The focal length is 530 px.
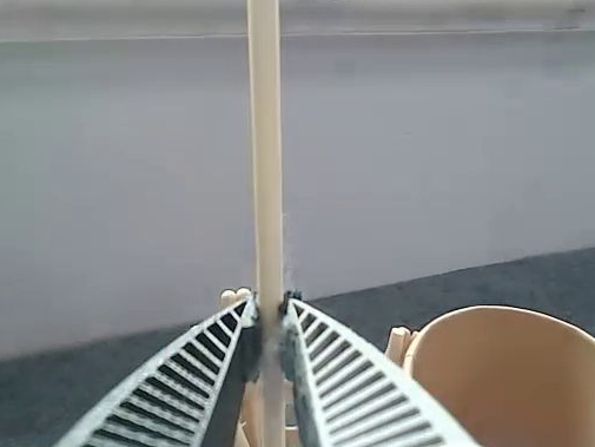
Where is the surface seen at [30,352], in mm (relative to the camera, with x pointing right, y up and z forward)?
(-208, -100, 407)

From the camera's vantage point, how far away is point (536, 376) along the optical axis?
20.2cm

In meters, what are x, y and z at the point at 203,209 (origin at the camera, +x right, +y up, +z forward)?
(-0.072, 0.011, 0.402)

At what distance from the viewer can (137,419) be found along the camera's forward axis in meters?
0.088

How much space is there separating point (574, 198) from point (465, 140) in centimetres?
17.7

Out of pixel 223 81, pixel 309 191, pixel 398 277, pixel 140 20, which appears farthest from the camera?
pixel 398 277

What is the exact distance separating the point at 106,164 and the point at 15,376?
18.1cm

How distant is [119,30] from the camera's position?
29.1 centimetres

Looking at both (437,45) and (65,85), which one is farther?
(437,45)

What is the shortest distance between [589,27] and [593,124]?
0.388ft

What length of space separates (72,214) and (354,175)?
0.721 feet

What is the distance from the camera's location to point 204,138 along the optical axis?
373 mm

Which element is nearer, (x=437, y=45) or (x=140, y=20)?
(x=140, y=20)

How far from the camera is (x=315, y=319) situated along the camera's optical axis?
0.379 ft

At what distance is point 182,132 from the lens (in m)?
0.364

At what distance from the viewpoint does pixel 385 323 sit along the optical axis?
18.84 inches

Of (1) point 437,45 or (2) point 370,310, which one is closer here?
(1) point 437,45

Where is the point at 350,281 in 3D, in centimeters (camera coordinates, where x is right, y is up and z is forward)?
(5.0, -5.5, 50.5)

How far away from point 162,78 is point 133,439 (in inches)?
11.47

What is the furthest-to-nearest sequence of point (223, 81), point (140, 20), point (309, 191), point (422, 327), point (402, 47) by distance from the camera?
point (422, 327) → point (309, 191) → point (402, 47) → point (223, 81) → point (140, 20)

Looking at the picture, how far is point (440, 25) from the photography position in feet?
1.244

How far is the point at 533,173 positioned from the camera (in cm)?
52.2

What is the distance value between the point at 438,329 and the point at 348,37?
0.244 metres
